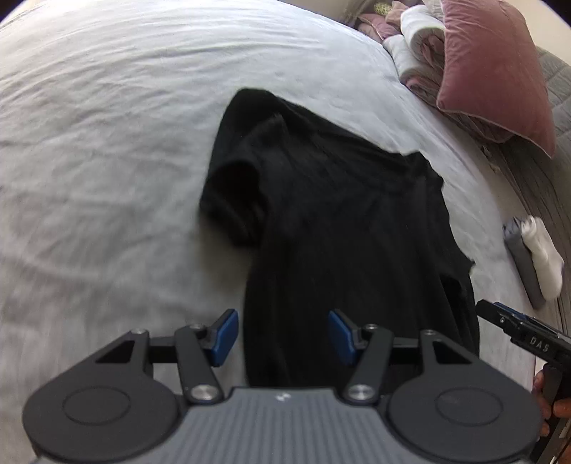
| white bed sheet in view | Y |
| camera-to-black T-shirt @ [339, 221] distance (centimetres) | 24.5 |
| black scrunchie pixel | Not in view |
